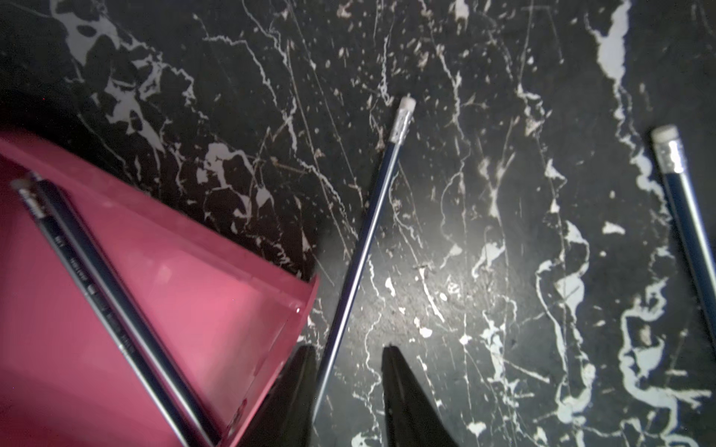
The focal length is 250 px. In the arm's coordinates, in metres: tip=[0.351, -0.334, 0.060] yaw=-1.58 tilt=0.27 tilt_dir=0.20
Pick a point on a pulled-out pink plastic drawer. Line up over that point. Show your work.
Pulled-out pink plastic drawer: at (225, 308)
Going straight down, the gripper lands at: (355, 298)
Gap right in the picture ~ -0.074 m
Gap up in the picture ~ -0.006 m
Picture right, in the arm's axes = (cos(yaw), sin(yaw)) = (cos(-1.58), sin(-1.58)) = (-0.009, -1.000)
Picture up, in the arm's axes = (-sin(yaw), cos(yaw)) = (1.000, -0.009)
Move = gap right * picture right + gap up * picture up = -0.074 * (-0.009, -1.000) + (-0.006) * (1.000, -0.009) = (-0.005, 0.074) m
New position = tip + move = (0.351, -0.334) + (-0.005, 0.074) = (0.346, -0.260) m
Distance to move = sqrt((-0.005)**2 + 0.074**2) = 0.074 m
Lined up before the move (within 0.02 m)? 0.074 >= 0.02, so no
